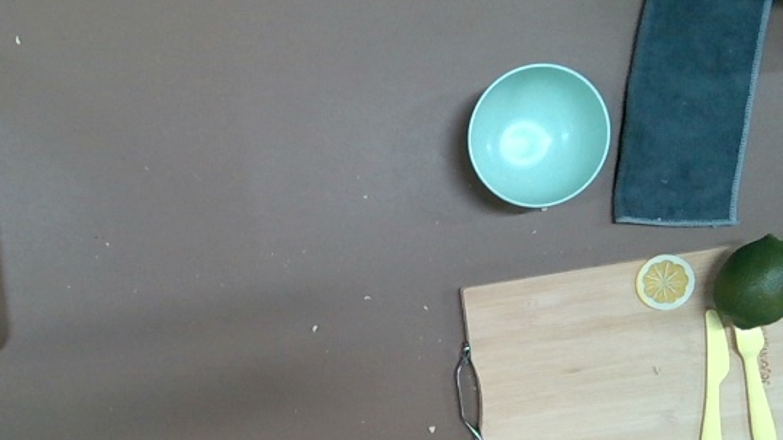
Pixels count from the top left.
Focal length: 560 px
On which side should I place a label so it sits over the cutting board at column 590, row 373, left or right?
Right
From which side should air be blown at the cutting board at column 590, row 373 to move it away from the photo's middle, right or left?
Left
